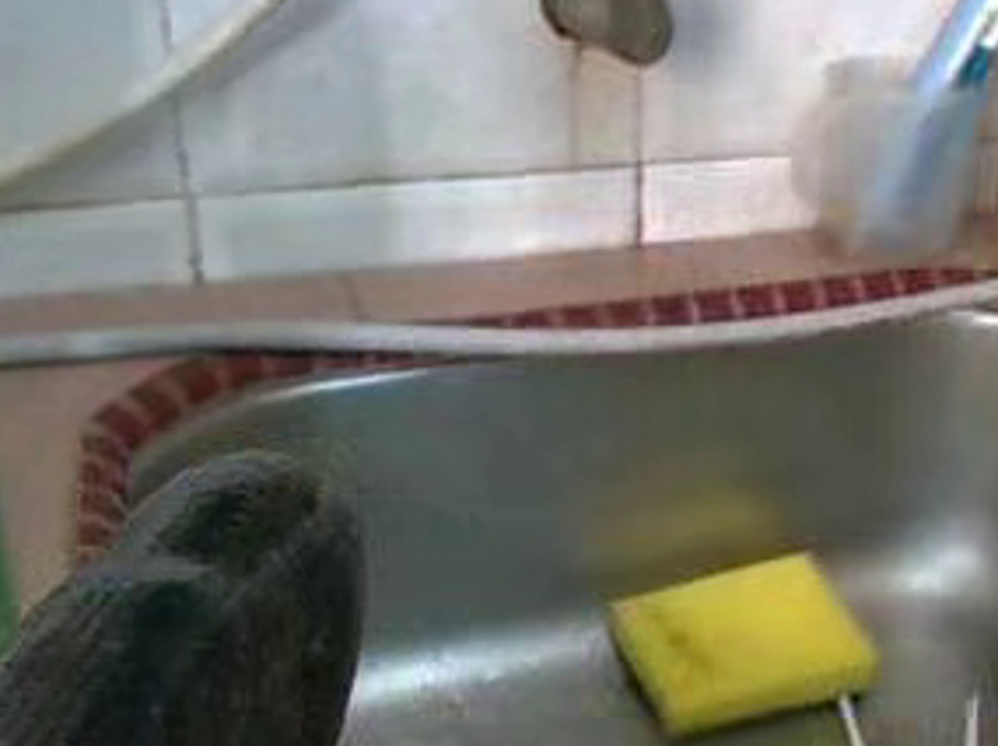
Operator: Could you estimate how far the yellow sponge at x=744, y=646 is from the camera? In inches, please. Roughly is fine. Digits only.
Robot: 23
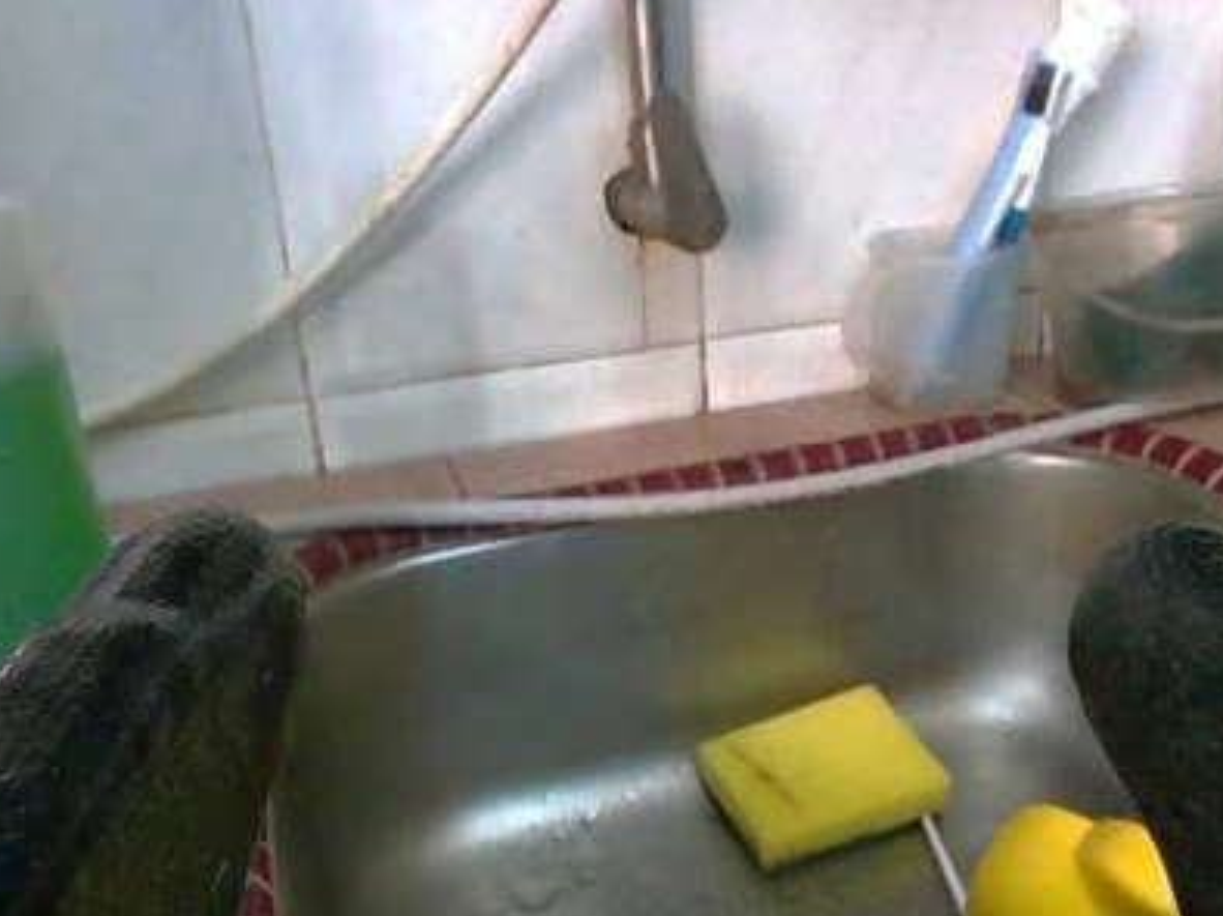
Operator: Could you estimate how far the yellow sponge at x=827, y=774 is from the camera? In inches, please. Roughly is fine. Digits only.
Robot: 22
